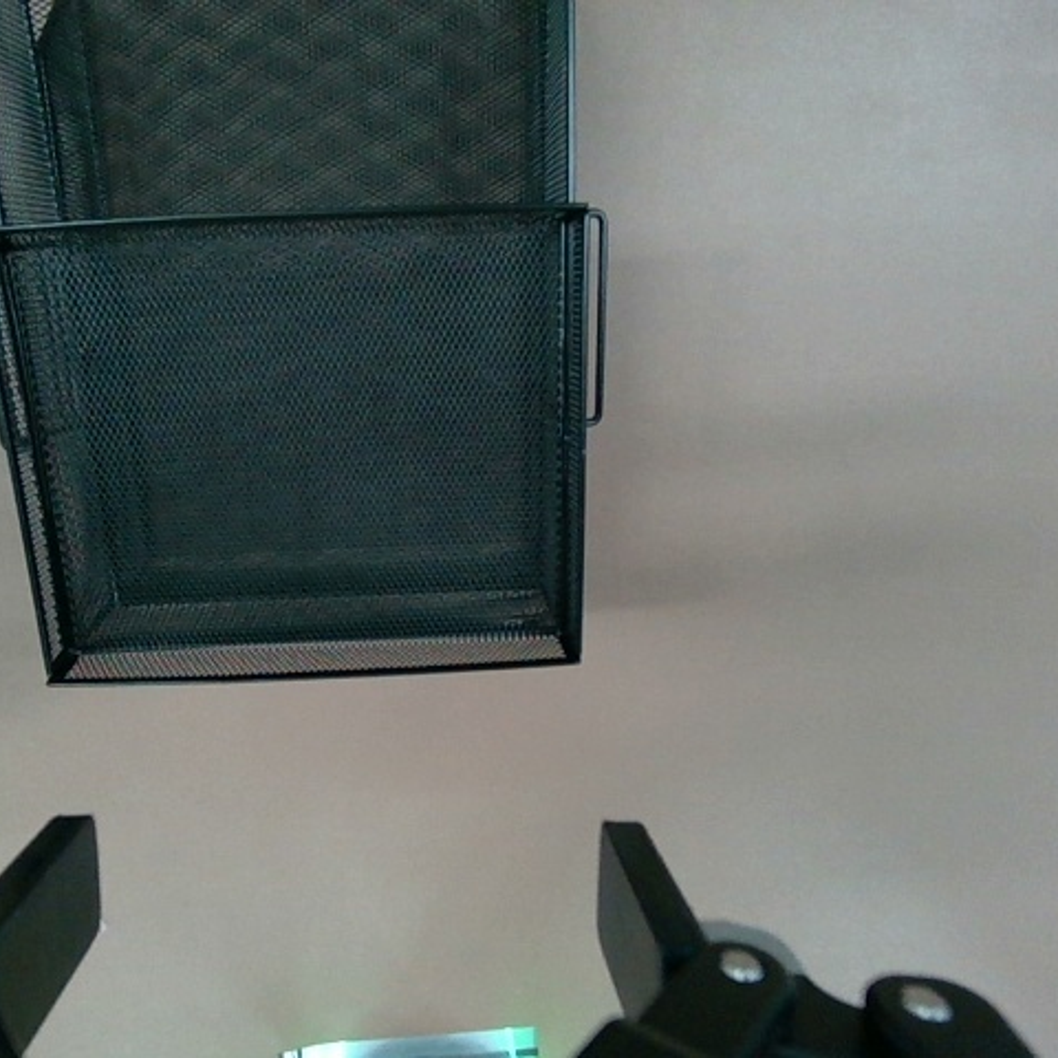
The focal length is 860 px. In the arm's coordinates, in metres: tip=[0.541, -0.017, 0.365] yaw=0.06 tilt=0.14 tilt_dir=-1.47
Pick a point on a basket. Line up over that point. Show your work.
Basket: at (292, 413)
Where the gripper would land: (384, 482)
Gap right in the picture ≈ -0.053 m
Gap up in the picture ≈ 0.041 m
Picture right, in the arm's axes = (cos(yaw), sin(yaw)) = (cos(0.06), sin(0.06)) = (0.998, 0.060)
Picture up, in the arm's axes = (-sin(yaw), cos(yaw)) = (-0.060, 0.998)
Move = gap right · picture right + gap up · picture up = -0.053 · (0.998, 0.060) + 0.041 · (-0.060, 0.998) = (-0.055, 0.038) m
Goal = tip + move = (0.541, -0.017) + (-0.055, 0.038) = (0.486, 0.021) m
Distance to move = √((-0.055)² + 0.038²) = 0.067 m
Lined up before the move (within 0.02 m)? 0.067 ≥ 0.02, so no
